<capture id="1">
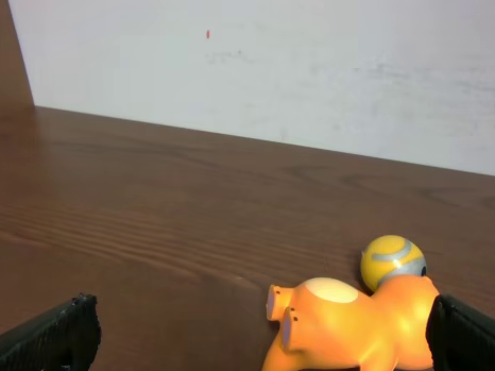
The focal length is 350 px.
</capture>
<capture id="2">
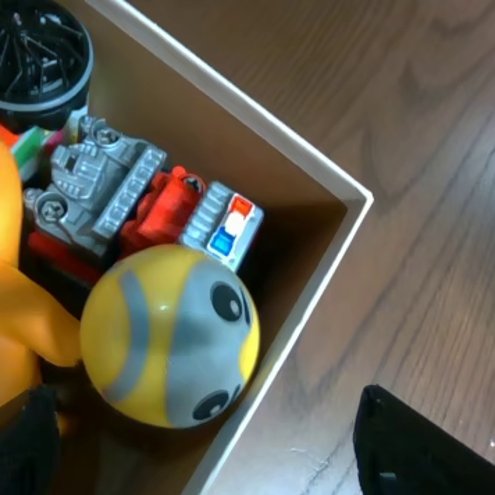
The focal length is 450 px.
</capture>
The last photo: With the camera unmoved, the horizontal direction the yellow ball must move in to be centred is right.
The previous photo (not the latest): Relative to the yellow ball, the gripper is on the left.
